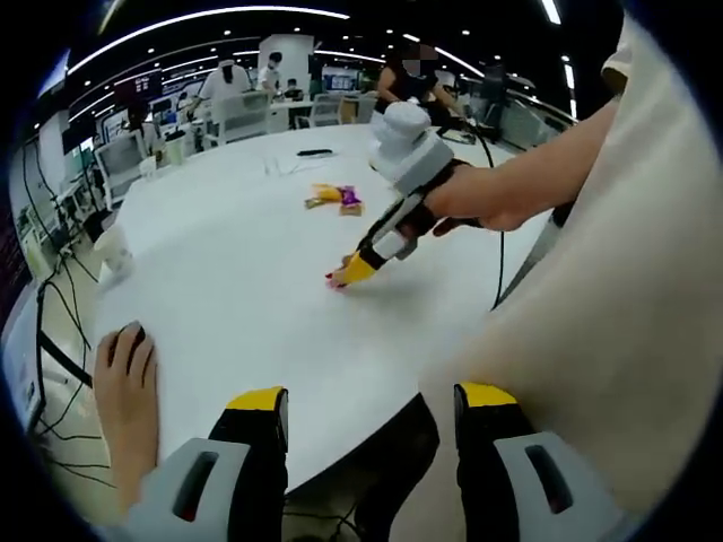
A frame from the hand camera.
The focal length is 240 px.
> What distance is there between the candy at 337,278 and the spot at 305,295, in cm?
4.7 cm
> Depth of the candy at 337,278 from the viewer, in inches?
11.7 in
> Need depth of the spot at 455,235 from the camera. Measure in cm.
43.9 cm
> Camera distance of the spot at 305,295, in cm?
29.9 cm
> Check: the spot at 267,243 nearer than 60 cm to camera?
Yes
